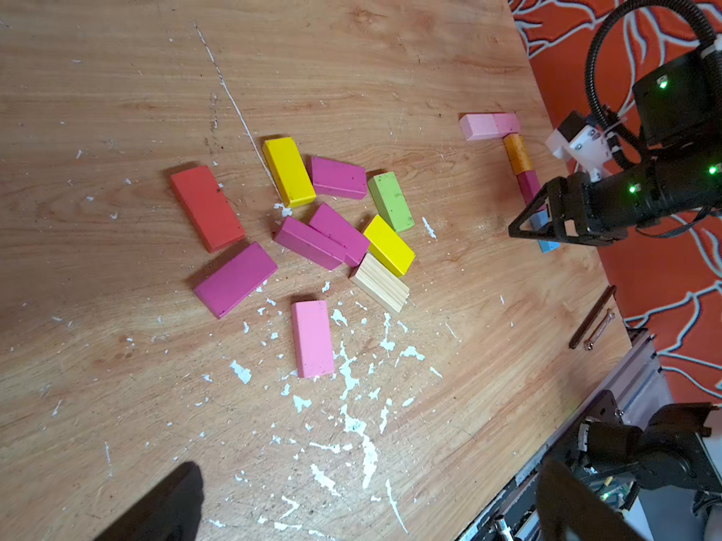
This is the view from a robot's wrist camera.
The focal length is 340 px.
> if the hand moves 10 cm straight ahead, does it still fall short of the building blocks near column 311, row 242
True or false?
true
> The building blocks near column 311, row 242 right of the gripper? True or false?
false
